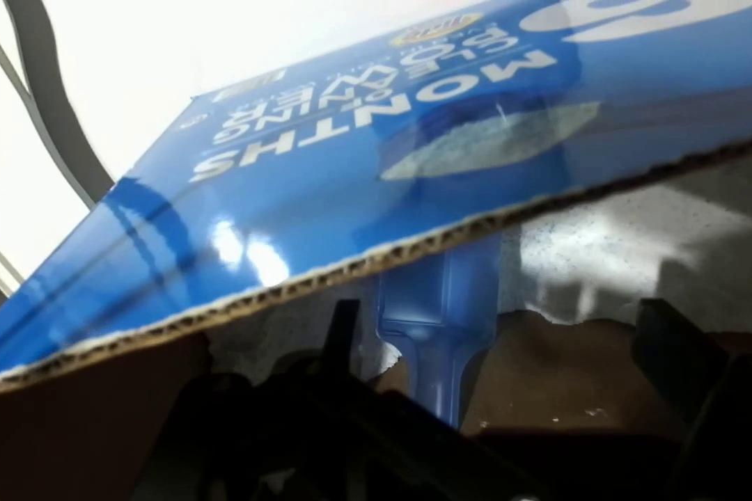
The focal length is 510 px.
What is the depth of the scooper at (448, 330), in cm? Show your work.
True span ~ 5.8 cm
Opposite edges: (377, 327), (495, 332)
Span in pixels = sqrt((495 - 377)**2 + (332 - 327)**2) = 118 px
Depth = focal length * true span / span in pixels = 510 * 5.8 / 118 = 25.1 cm
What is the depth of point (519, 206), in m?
0.090
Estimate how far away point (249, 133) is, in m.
0.189
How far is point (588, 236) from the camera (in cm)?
27.8
